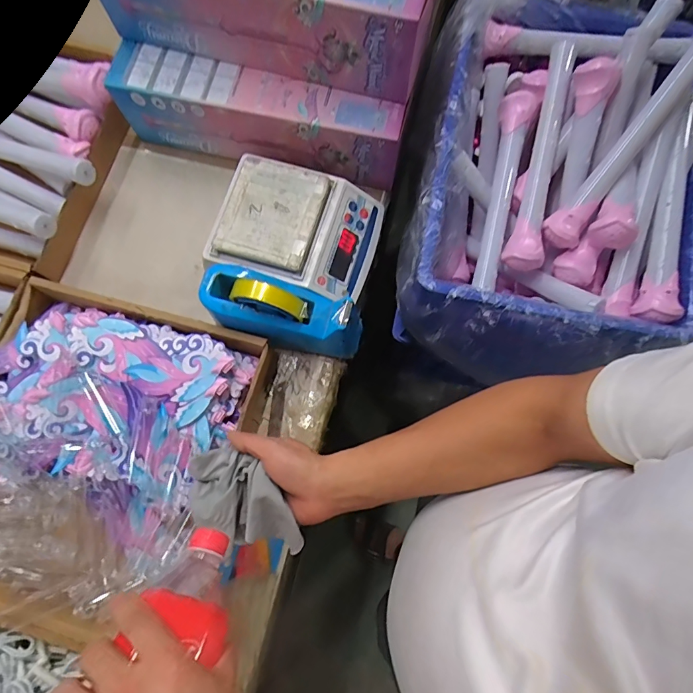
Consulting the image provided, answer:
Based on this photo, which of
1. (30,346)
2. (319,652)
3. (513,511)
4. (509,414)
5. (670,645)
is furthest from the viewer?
(319,652)

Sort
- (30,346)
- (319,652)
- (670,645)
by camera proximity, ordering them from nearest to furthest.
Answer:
(670,645)
(30,346)
(319,652)

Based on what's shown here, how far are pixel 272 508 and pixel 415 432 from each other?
0.153m

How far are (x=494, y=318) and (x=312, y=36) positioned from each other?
1.343ft

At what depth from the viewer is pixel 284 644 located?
114.2 centimetres

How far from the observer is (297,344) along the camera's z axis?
22.41 inches

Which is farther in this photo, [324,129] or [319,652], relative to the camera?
[319,652]

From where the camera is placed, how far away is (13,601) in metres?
0.469

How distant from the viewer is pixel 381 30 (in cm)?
47.1

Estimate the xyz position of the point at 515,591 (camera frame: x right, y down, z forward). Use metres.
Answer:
(0.108, 0.157, 0.266)

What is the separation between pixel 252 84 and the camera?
57.4 centimetres

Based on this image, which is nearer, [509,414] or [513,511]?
[513,511]

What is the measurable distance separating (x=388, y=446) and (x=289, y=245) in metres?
0.306

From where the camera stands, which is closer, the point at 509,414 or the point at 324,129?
the point at 509,414

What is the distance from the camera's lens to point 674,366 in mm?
247

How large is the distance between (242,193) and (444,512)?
18.55 inches

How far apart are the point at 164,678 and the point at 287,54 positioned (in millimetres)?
646

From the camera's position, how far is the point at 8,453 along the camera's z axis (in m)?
0.510

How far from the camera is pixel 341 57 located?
520mm

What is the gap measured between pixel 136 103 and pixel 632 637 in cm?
76.6

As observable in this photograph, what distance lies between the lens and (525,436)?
352 mm

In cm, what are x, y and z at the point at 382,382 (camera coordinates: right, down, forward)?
(9.6, 9.6, 110.8)

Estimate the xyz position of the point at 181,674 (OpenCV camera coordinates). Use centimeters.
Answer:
(-9.4, 18.7, 23.7)
